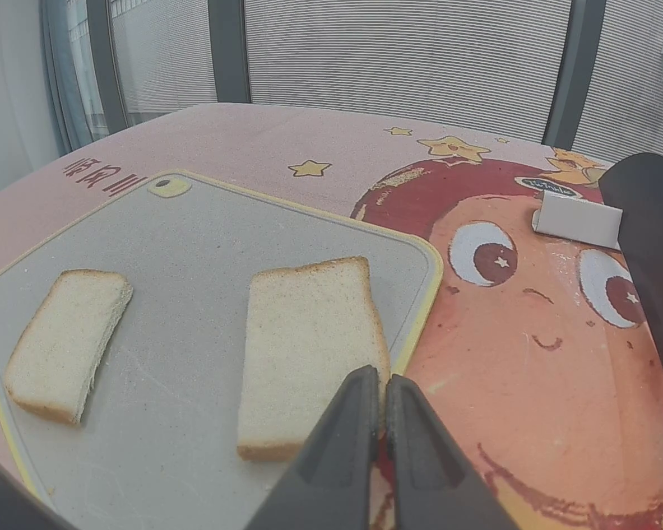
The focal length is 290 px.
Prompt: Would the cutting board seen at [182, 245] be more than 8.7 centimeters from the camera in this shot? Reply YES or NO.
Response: YES

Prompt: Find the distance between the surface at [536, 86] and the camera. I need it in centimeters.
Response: 74.6 centimeters

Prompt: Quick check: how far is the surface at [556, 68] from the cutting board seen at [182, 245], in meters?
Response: 1.178 meters

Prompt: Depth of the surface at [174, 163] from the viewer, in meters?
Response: 0.278 meters

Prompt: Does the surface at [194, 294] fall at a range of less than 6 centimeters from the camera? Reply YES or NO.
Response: NO

